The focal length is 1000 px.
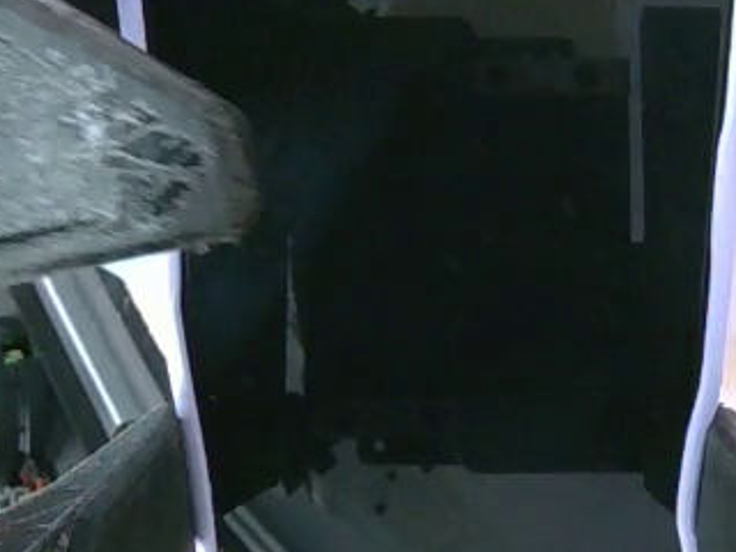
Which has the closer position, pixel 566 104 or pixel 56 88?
pixel 56 88

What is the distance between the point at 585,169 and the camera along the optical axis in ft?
0.39

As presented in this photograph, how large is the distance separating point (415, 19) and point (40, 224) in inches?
1.86

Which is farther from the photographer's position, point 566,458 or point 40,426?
point 40,426

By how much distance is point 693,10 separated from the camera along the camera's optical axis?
0.11m

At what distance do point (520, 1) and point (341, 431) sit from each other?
2.38 inches

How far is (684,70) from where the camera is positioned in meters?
0.11

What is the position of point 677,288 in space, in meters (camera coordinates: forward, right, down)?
(0.123, 0.039, 0.002)

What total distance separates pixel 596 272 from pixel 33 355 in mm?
305

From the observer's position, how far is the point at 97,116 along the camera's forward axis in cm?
9.2

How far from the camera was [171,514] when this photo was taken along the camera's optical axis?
0.13 m

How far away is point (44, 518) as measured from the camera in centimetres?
10.3

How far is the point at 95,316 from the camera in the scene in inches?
14.53

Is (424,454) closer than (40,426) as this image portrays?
Yes

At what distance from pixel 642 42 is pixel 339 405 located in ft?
0.20

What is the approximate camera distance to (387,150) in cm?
12.1

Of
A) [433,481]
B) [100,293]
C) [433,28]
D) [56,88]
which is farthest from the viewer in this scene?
[100,293]

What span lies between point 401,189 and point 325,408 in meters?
0.03

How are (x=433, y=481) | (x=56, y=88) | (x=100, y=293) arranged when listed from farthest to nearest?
(x=100, y=293) > (x=433, y=481) > (x=56, y=88)

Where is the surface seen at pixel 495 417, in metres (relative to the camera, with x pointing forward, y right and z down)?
(0.132, 0.017, 0.019)

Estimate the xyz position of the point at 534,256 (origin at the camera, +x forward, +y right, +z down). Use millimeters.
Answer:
(123, 21, -2)

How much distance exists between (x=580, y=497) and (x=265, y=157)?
0.204 feet

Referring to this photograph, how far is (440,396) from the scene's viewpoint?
0.13 m
